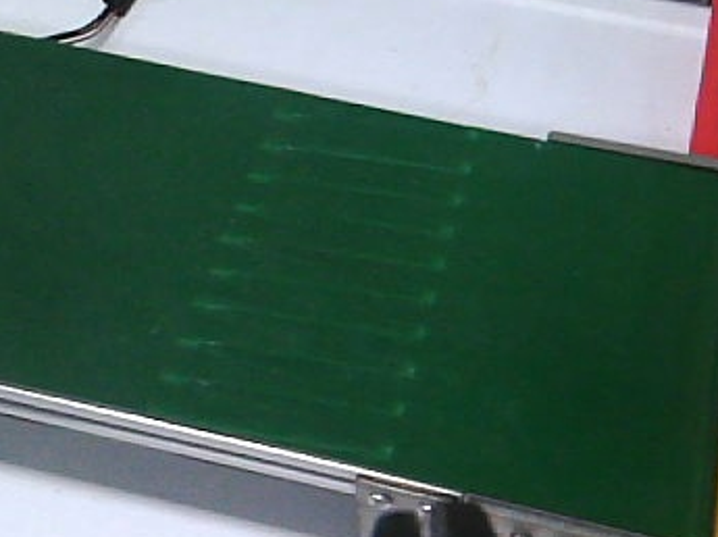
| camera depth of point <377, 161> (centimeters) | 38.5 |
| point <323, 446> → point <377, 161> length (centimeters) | 11.7 |
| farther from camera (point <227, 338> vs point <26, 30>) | point <26, 30> |
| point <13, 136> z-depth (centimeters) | 39.9 |
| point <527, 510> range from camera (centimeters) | 30.3 |
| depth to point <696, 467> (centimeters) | 31.0 |
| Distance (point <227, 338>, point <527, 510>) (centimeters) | 11.4 |
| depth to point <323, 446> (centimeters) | 32.0 |
